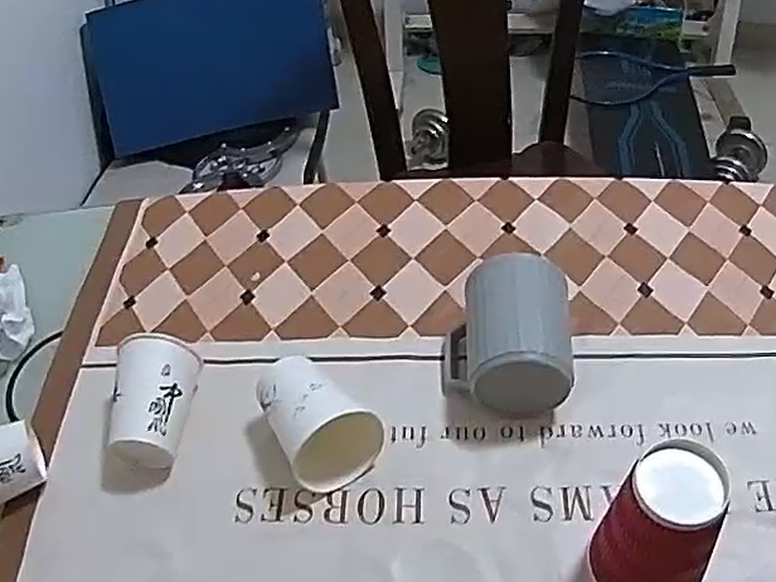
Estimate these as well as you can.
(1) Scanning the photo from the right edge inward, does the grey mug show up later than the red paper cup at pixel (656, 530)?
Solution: yes
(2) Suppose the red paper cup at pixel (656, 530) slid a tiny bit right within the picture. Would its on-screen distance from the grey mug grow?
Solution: yes
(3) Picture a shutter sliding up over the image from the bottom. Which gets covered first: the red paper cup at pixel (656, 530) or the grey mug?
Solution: the red paper cup
